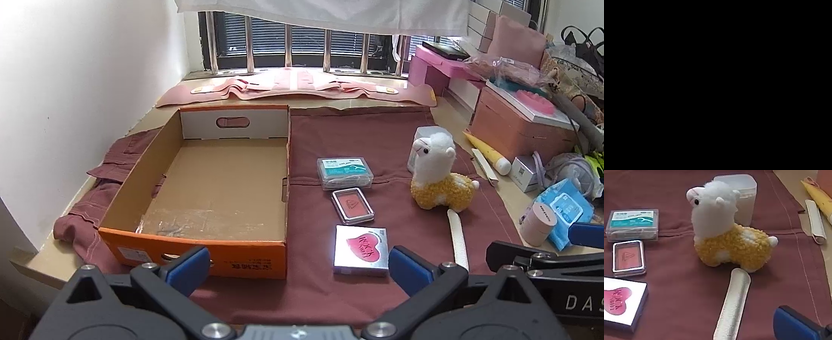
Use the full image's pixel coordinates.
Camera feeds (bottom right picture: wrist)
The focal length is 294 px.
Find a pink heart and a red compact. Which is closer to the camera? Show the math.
Pink heart: pixel (616, 303), depth ≈ 34.8 cm
Red compact: pixel (628, 257), depth ≈ 42.3 cm
Compare the depths: 34.8 < 42.3
Closer: pink heart
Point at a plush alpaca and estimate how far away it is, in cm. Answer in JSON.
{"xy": [727, 230], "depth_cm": 37.8}
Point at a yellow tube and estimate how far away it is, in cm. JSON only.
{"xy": [825, 204], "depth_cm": 49.3}
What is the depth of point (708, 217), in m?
0.366
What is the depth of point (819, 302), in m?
0.356
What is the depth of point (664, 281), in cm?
39.5
